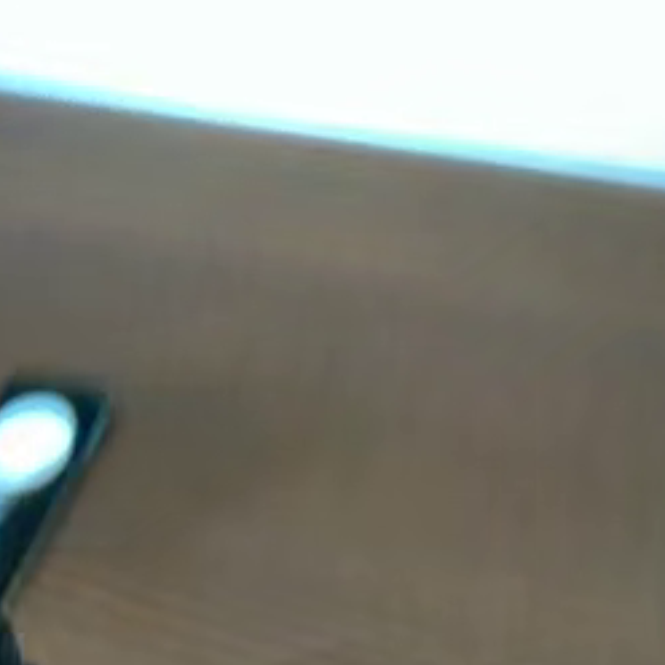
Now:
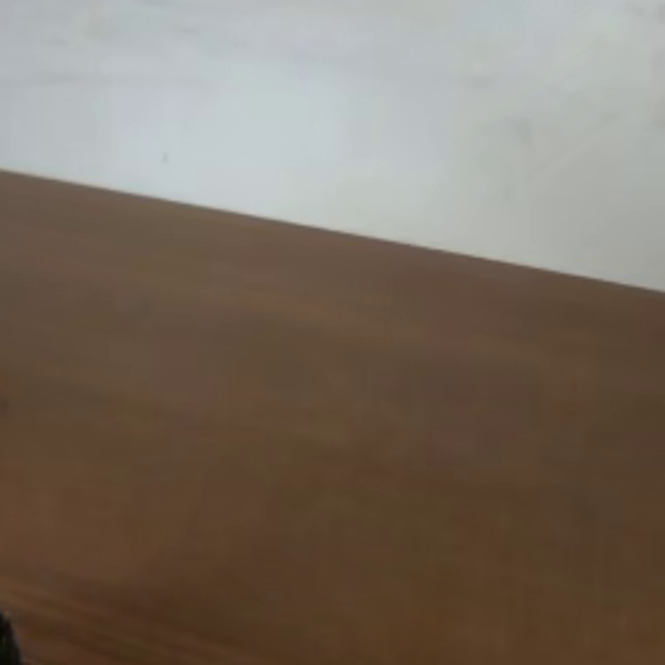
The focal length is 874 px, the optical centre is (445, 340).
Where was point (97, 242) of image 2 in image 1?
[160, 192]
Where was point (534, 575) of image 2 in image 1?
[544, 537]
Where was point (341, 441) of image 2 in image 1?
[393, 415]
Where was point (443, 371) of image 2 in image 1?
[473, 321]
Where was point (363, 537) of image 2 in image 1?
[415, 513]
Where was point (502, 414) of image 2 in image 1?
[522, 368]
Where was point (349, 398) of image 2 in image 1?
[396, 364]
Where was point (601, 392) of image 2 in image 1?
[608, 331]
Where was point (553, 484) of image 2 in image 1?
[561, 443]
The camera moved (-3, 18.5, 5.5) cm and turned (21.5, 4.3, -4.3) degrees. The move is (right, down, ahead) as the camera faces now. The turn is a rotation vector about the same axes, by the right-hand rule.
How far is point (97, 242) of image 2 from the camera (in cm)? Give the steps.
Same point in image 1: (160, 192)
Lens distortion: small
With the camera's turn undone = (160, 192) rotated by (-21.5, -4.3, 4.3) degrees = (84, 500)
Disparity in y = 500 − 242 = 258 px
Pixels from centre = 500 − 340 = 160 px
Depth = (focal length × move down − pixels from centre × move ahead) ÷ disparity = (874 × 18.5 − 160 × 5.5) ÷ 258 = (16169 − 880) ÷ 258 = 15289 ÷ 258 = 59.3 cm
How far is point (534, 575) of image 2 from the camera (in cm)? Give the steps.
Same point in image 1: (544, 537)
Lens distortion: small
With the camera's turn undone = (544, 537) rotated by (-21.5, -4.3, 4.3) degrees = (458, 937)
Disparity in y = 937 − 575 = 362 px
Pixels from centre = 937 − 340 = 597 px
Depth = (focal length × move down − pixels from centre × move ahead) ÷ disparity = (874 × 18.5 − 597 × 5.5) ÷ 362 = (16169 − 3283.5) ÷ 362 = 12885.5 ÷ 362 = 35.6 cm
